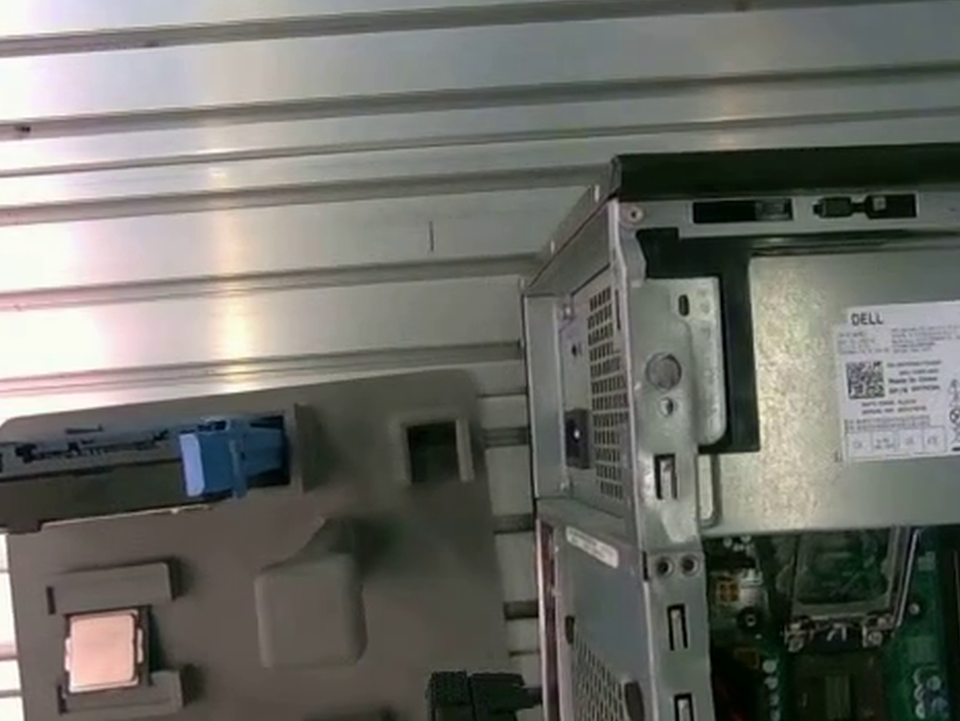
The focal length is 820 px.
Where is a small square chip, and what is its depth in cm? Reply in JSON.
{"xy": [104, 643], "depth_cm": 35.6}
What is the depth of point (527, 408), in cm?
37.8
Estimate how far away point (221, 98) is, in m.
0.385
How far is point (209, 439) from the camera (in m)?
0.217
